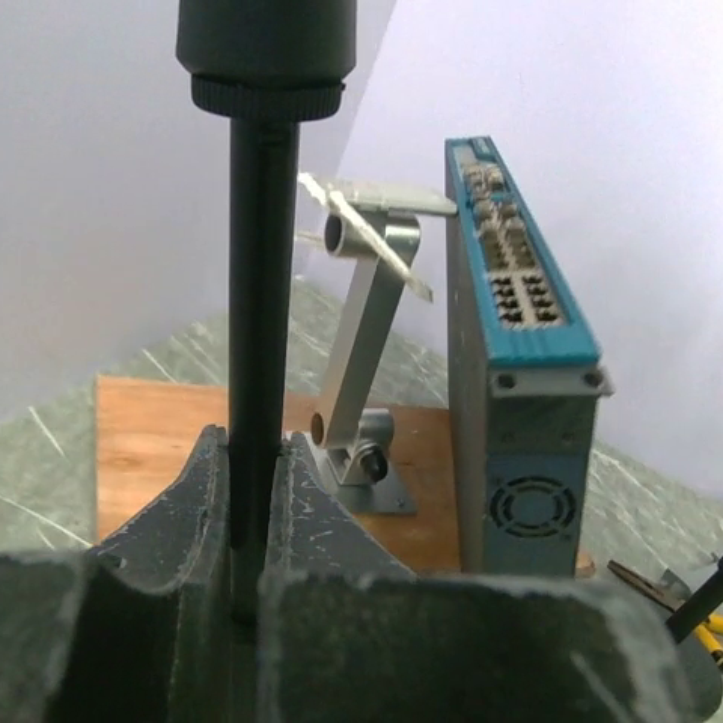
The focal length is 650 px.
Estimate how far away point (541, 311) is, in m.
0.289
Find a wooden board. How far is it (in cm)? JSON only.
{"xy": [152, 437], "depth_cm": 55.4}
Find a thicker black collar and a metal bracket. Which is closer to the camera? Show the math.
Thicker black collar: at (267, 51), depth ≈ 8.7 cm
Metal bracket: at (362, 347), depth ≈ 49.1 cm
Comparison: 8.7 < 49.1
Answer: thicker black collar
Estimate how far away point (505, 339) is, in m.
0.270
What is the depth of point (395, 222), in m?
0.439
